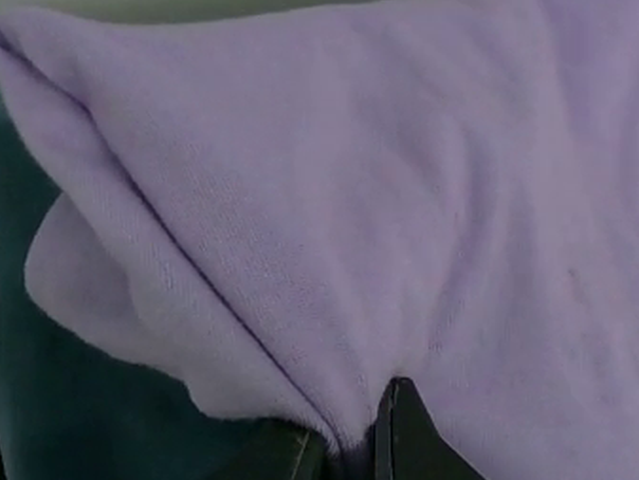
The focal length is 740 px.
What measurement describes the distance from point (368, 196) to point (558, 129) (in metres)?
0.07

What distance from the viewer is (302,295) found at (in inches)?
5.40

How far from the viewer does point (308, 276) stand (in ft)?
0.46

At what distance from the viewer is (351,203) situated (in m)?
0.19

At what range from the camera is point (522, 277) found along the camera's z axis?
209 mm

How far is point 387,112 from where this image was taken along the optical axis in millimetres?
213

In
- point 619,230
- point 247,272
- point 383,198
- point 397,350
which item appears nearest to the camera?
point 247,272

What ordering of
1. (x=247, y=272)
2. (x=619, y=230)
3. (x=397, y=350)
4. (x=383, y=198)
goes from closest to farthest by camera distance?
(x=247, y=272)
(x=397, y=350)
(x=383, y=198)
(x=619, y=230)

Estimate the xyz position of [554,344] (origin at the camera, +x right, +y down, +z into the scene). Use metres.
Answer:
(0.067, 0.029, 0.204)

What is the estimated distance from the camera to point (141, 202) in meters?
0.14

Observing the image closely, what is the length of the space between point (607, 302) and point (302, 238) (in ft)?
0.38

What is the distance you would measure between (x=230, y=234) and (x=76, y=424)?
9.6cm

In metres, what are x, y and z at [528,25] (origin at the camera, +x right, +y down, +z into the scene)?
(0.067, -0.068, 0.239)

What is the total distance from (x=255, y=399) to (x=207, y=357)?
0.01 metres

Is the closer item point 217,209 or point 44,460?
point 217,209

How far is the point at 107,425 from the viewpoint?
7.89 inches

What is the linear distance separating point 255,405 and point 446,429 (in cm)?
7.8

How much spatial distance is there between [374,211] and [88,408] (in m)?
0.09

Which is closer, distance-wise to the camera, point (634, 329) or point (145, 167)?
point (145, 167)

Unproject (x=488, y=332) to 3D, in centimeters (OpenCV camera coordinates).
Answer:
(4.7, 2.6, 20.0)

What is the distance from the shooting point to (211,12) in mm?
327

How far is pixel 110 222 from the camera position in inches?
5.39
